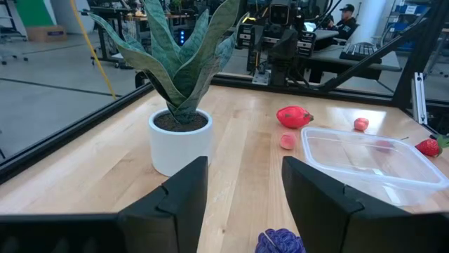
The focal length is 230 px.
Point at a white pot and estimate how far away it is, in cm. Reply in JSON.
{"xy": [178, 147], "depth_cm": 30.9}
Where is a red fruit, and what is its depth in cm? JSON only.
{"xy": [293, 116], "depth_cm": 48.0}
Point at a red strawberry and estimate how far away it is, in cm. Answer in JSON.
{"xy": [431, 147], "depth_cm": 42.5}
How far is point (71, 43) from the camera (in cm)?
483.7
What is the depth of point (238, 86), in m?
0.731
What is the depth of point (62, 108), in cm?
229.2
